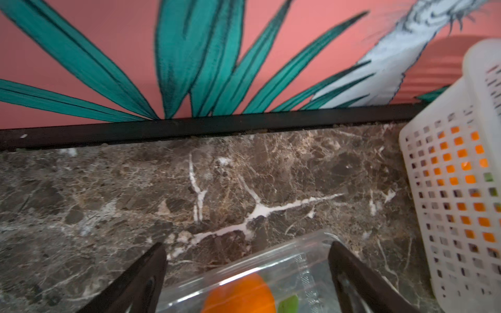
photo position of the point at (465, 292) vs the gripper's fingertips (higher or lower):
lower
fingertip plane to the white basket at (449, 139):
3 in
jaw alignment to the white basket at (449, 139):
7 in right, 1 in up
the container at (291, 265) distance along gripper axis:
2 in
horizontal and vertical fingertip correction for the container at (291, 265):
2 in right, 4 in down
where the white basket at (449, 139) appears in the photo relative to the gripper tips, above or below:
above
